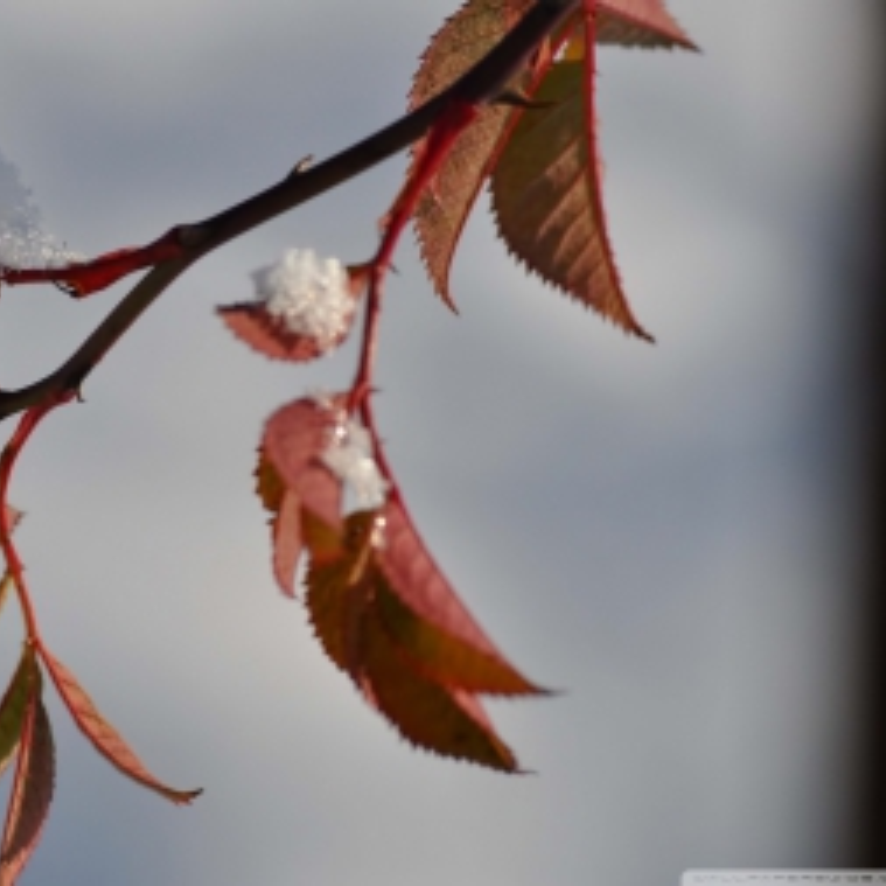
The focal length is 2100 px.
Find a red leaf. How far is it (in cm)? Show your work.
Pixel: (562, 190)
Opposite edges: (572, 40), (583, 302)
Size in pixels = √((583 − 572)² + (302 − 40)²) = 262 px
Real size ≈ 3.0 cm
Depth = focal length × real size ÷ size in pixels = 2100 × 3.0 ÷ 262 = 24.0 cm
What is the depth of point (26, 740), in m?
0.280
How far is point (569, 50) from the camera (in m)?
0.242
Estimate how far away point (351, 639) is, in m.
0.209
